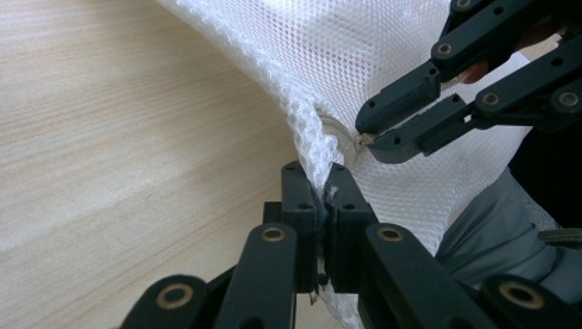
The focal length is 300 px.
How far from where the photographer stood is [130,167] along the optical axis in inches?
5.09

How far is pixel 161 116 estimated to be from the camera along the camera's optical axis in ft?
0.475

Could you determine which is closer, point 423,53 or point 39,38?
point 39,38

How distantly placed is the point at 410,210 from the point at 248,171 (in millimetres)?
91

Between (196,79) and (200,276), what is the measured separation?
100 millimetres

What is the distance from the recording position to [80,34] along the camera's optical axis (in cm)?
14.4

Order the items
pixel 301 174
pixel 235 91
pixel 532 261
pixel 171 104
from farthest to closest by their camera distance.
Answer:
pixel 532 261
pixel 235 91
pixel 171 104
pixel 301 174

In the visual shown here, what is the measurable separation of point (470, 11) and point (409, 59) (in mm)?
88

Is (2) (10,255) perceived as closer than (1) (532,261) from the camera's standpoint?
Yes

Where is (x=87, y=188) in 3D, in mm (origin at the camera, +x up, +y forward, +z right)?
(-9, 119, -81)

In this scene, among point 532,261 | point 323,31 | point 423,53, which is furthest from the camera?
point 532,261

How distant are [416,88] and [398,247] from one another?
87mm

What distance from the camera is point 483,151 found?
199mm

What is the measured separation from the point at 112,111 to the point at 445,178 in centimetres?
18.2

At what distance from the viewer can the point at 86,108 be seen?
13.1cm

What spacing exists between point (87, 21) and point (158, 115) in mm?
61

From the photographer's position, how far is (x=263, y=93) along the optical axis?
17.8 centimetres

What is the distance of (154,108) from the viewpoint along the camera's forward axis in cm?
14.5

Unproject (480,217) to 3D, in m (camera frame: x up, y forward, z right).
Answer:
(-0.054, 0.309, 0.193)

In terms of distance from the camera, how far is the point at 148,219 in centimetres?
12.4

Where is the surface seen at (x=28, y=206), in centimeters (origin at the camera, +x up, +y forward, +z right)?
(-1.5, 10.9, -9.5)

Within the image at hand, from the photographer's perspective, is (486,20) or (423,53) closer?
(486,20)

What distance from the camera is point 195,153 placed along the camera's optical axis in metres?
0.145
